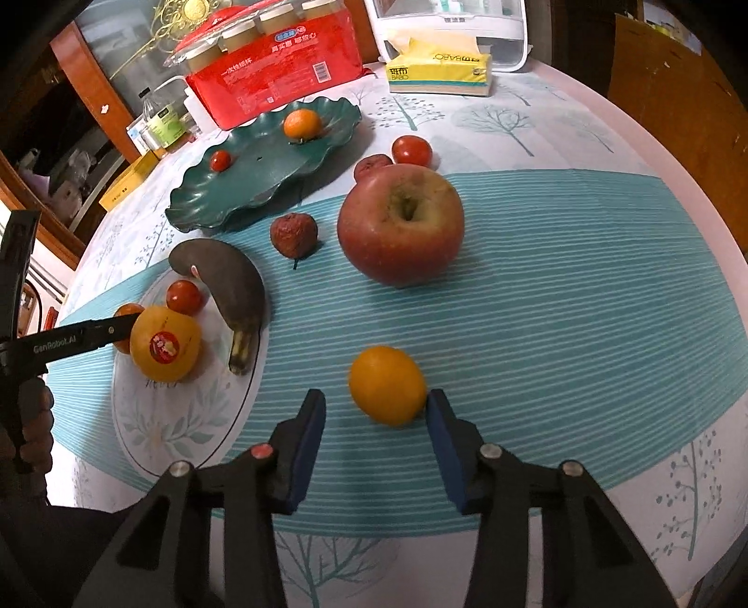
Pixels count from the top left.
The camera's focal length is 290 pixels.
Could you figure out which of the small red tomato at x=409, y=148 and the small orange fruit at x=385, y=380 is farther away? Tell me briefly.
It would be the small red tomato.
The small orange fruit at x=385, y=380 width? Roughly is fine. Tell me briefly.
It's about 0.04 m across.
